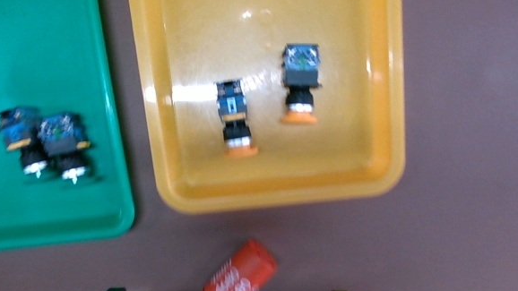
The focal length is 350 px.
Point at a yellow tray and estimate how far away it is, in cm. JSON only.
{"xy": [218, 19], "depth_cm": 36.4}
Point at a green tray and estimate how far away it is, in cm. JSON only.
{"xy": [36, 48], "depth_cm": 36.5}
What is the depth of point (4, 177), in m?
0.388
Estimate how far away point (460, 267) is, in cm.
42.2
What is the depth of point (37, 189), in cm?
39.1
